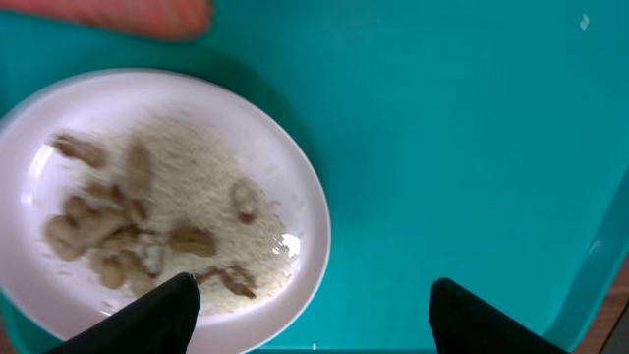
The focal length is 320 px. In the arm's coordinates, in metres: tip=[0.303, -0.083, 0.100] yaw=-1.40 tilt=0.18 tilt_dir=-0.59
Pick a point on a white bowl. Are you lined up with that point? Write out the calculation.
White bowl: pixel (96, 101)
Spot straight below the gripper: (293, 183)
Offset right in the image ≈ -0.099 m
Offset up in the image ≈ 0.046 m
Image right, in the arm's axes = (cos(yaw), sin(yaw)) = (cos(-1.40), sin(-1.40)) = (0.170, -0.985)
Image up, in the arm's axes = (-sin(yaw), cos(yaw)) = (0.985, 0.170)
Move = offset right × image right + offset up × image up = -0.099 × (0.170, -0.985) + 0.046 × (0.985, 0.170) = (0.028, 0.105) m
New position = tip + move = (0.303, -0.083) + (0.028, 0.105) = (0.331, 0.022) m
Length of the move = √(0.028² + 0.105²) = 0.109 m
Lined up (within 0.02 m)? 0.109 ≥ 0.02, so no
